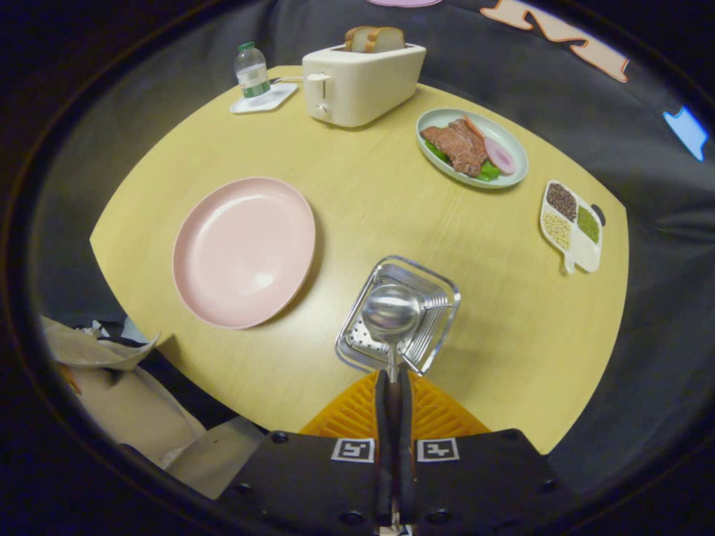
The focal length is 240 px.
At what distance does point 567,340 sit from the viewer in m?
0.247

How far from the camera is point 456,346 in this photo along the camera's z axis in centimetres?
26.1

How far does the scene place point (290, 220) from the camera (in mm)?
302

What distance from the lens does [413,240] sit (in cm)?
29.9

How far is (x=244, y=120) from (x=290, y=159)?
213 millimetres

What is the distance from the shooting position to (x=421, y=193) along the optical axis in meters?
0.316

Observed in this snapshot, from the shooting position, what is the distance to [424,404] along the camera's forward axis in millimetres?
95

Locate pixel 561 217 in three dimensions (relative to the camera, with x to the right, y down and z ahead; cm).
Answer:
(31.9, -10.0, 28.2)

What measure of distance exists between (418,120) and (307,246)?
283 mm

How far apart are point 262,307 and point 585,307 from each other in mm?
472

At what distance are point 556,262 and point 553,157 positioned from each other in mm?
290

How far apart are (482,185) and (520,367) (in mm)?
296

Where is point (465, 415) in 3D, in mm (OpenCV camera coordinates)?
(44, 73, 79)

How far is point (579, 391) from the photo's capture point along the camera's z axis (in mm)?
218

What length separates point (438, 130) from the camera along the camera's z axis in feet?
1.032

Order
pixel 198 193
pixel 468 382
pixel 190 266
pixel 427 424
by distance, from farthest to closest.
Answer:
1. pixel 198 193
2. pixel 190 266
3. pixel 468 382
4. pixel 427 424

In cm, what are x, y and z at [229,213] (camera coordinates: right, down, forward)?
(-18.5, -8.9, 30.5)

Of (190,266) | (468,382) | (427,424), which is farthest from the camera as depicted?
(190,266)

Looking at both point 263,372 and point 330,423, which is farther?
point 263,372

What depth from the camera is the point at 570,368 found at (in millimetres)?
234

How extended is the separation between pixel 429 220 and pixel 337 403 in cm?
27.2

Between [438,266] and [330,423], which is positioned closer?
[330,423]

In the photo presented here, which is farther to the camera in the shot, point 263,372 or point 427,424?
point 263,372
